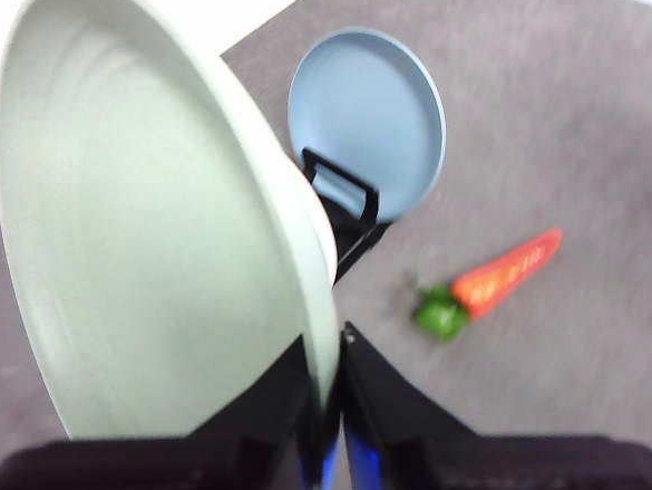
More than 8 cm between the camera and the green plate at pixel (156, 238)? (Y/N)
Y
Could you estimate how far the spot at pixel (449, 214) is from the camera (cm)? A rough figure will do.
58 cm
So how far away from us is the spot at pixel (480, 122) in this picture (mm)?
648 mm
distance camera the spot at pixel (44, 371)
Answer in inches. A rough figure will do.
9 in
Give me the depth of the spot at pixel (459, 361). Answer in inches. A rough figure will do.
19 in
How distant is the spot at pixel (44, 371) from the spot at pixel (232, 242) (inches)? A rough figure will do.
5 in
